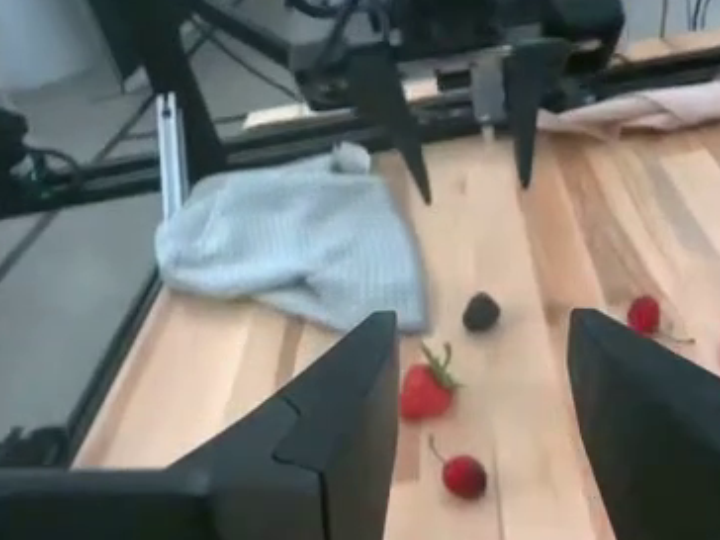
Could a parallel gripper set to 60 cm close around the grey-blue cloth at pixel (287,236)? (yes/no) yes
Pick the farther one: the red strawberry at pixel (428,390) or the grey-blue cloth at pixel (287,236). the grey-blue cloth
Along the viewing direction, how far away is the dark berry at pixel (481,317)? 43.7 cm
